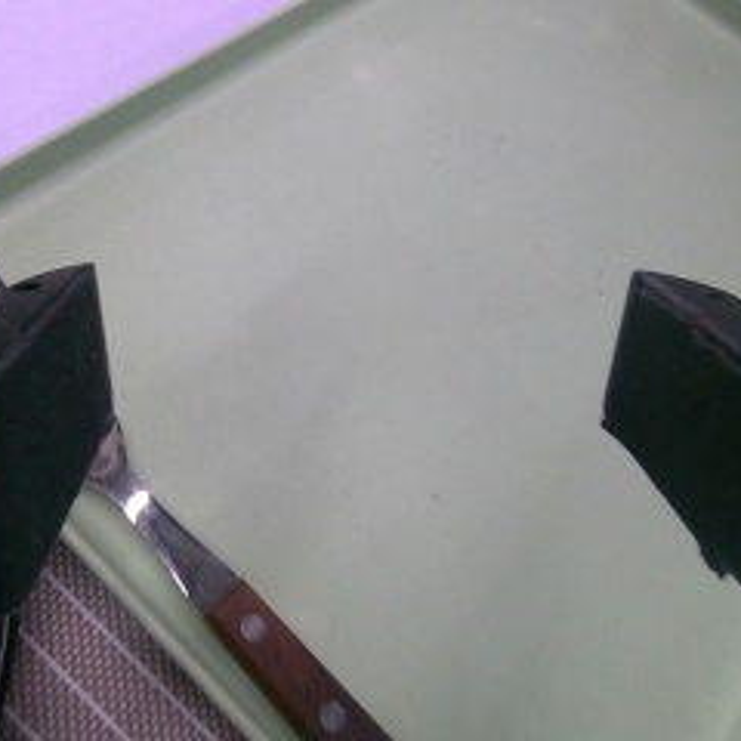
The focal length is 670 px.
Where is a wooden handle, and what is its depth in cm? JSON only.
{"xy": [316, 702], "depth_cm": 15.8}
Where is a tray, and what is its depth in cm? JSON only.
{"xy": [365, 211], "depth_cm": 22.6}
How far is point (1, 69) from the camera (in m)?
0.23
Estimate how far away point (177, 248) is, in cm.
20.6
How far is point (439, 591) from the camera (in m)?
0.18
